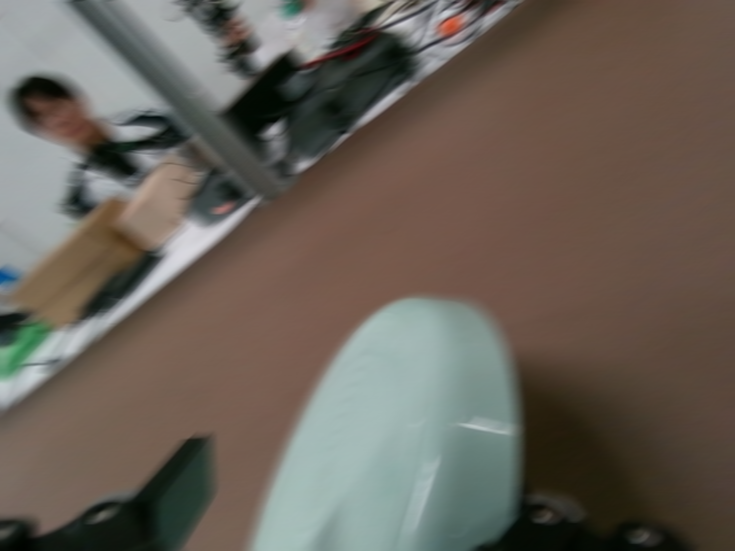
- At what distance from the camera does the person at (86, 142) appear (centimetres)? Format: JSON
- {"estimate_cm": 145.8}
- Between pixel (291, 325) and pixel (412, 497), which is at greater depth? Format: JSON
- {"estimate": "pixel (291, 325)"}
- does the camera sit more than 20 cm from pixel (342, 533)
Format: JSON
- {"estimate": false}
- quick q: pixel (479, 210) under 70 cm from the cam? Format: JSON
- {"estimate": true}
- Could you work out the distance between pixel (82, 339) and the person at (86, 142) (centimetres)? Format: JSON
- {"estimate_cm": 92.0}
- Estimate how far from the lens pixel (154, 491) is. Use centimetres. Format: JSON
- {"estimate_cm": 11.6}
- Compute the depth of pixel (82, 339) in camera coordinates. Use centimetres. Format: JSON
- {"estimate_cm": 84.6}
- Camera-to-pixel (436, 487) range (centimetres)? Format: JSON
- {"estimate_cm": 10.4}
